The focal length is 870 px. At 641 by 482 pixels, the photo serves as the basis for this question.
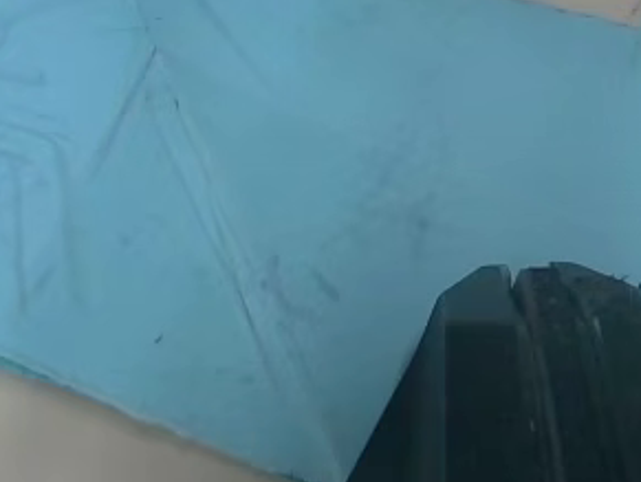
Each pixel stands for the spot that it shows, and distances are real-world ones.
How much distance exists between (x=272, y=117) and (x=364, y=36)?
18 millimetres

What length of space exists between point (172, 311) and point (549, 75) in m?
0.056

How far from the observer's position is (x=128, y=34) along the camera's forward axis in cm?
12.4

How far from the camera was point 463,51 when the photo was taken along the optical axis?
0.116 metres

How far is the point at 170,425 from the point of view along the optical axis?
0.095 m

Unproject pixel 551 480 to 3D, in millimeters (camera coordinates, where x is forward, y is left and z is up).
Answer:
(60, -16, -17)

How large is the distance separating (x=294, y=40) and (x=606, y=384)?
7.2 cm

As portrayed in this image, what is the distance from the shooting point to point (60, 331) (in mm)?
102

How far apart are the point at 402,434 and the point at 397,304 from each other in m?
0.023

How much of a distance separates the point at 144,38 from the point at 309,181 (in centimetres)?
3.4

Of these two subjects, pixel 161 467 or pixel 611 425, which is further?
pixel 161 467

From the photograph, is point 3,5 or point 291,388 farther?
point 3,5

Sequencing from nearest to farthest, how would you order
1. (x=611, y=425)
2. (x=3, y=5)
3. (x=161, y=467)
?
(x=611, y=425)
(x=161, y=467)
(x=3, y=5)

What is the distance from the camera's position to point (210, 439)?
0.094m

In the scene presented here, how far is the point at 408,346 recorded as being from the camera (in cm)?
8.9

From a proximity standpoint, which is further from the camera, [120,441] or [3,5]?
[3,5]

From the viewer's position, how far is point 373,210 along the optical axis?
0.344 ft

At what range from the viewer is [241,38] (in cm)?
12.1

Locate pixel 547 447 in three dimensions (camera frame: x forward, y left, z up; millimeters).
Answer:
(62, -16, -15)

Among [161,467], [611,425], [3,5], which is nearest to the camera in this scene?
[611,425]

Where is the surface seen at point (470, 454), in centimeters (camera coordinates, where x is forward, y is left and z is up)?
(6.3, -1.1, -1.6)

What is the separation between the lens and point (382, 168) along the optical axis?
0.354ft

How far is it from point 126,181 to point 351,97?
30mm
